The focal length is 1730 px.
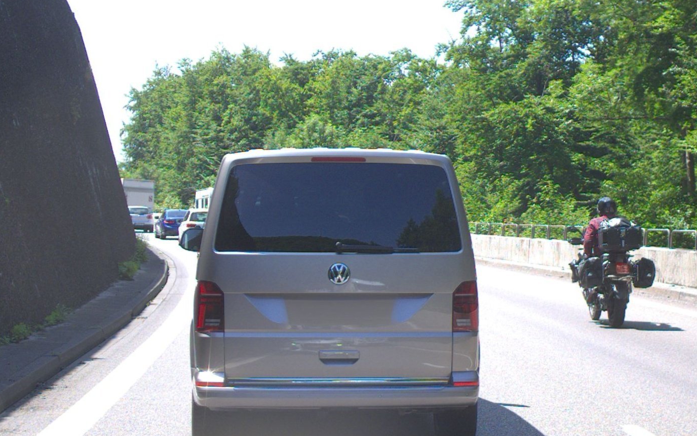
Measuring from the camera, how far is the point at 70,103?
96.1 ft

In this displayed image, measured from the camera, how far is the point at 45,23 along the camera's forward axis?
2870cm

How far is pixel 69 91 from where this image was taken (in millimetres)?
29361

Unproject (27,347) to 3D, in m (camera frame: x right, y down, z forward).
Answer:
(-3.26, 1.32, 17.64)

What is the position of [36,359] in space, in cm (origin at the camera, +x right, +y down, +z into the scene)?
(-297, 133, 1644)

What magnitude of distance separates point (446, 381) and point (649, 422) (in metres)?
3.22

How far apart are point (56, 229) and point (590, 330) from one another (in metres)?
7.24

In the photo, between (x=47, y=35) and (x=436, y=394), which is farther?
(x=47, y=35)

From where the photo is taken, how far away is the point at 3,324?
17.3 m

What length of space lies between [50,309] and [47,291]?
21 centimetres

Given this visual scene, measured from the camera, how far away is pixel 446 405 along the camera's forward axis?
10226 mm

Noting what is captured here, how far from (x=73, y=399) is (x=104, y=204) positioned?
16348 mm

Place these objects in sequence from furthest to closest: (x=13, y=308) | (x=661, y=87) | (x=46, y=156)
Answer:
(x=661, y=87), (x=46, y=156), (x=13, y=308)

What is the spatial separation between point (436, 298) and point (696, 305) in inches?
786

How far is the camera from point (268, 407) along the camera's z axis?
10201 mm

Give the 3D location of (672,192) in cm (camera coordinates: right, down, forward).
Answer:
(1025, -82, 5454)

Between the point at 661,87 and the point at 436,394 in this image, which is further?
the point at 661,87

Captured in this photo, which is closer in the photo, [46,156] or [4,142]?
[4,142]

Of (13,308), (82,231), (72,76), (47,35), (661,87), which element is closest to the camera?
(13,308)

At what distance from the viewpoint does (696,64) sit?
166 ft

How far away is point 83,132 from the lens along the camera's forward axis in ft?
99.4

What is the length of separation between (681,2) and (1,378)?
36.4m

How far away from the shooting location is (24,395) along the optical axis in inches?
543
